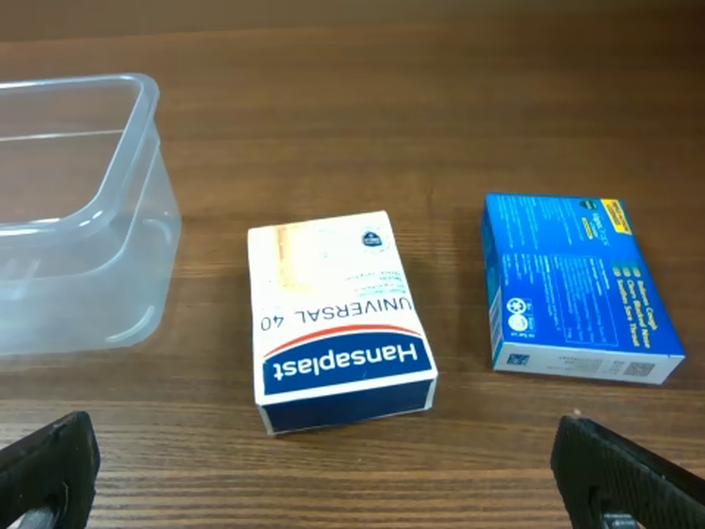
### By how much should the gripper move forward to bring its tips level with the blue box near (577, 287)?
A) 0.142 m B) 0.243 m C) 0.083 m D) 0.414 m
A

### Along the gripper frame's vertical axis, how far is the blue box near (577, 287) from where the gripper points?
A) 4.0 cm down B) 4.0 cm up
A

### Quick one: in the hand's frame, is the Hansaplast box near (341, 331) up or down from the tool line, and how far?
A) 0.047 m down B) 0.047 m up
A

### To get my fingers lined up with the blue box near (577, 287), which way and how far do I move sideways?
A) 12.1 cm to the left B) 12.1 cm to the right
B

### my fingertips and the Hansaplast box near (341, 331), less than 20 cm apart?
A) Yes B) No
A

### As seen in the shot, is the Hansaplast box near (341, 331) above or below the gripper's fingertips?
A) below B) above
B

